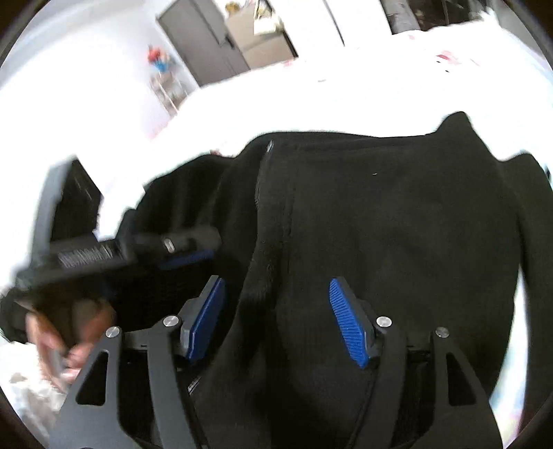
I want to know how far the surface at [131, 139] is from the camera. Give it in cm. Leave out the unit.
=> 164.2
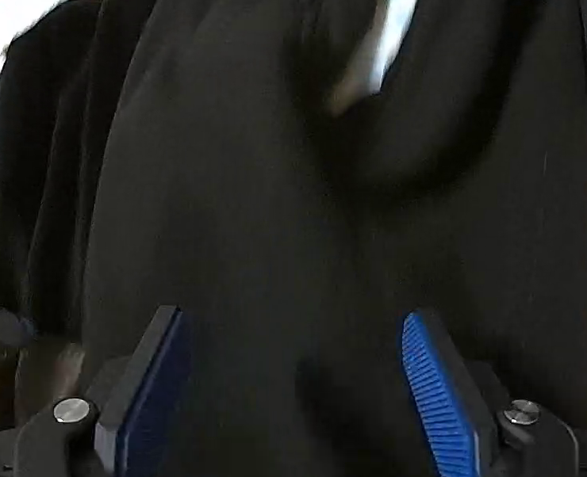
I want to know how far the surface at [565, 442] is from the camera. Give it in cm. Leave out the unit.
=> 6.6
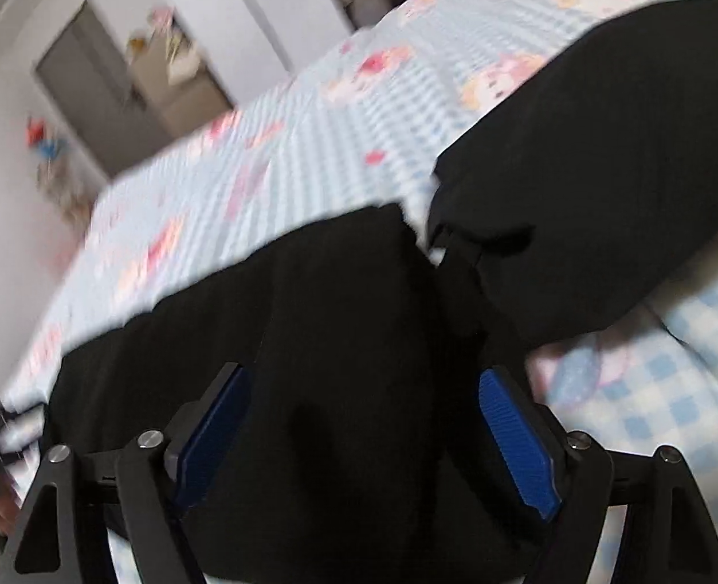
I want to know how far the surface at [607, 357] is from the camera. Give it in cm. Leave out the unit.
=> 14.6
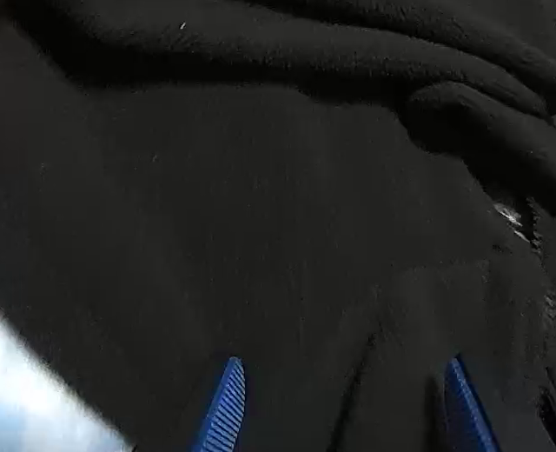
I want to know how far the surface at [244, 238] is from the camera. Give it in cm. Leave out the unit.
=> 13.9
